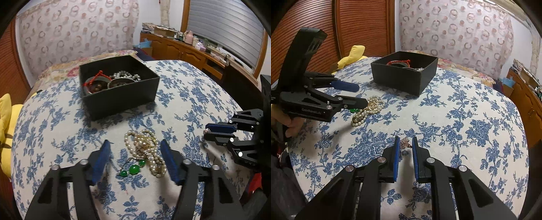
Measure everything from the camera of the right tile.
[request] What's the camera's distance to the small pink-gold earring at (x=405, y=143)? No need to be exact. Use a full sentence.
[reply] From the viewpoint of this photo, the small pink-gold earring at (x=405, y=143) is 5 inches away.
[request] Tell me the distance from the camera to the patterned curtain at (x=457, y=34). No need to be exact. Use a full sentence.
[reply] The patterned curtain at (x=457, y=34) appears at a camera distance of 51 inches.
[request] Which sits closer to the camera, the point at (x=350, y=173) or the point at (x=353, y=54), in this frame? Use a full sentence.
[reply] The point at (x=350, y=173) and the point at (x=353, y=54) differ in depth, and the closer of them is the point at (x=350, y=173).
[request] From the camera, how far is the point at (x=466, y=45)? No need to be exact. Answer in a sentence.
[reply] The distance from the camera to the point at (x=466, y=45) comes out to 54 inches.
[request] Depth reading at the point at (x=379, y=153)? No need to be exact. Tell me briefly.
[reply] The point at (x=379, y=153) sits 5 inches from the camera.
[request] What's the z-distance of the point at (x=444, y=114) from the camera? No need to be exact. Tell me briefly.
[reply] The point at (x=444, y=114) sits 7 inches from the camera.
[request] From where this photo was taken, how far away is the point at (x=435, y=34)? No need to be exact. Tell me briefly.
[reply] The depth at the point at (x=435, y=34) is 60 inches.
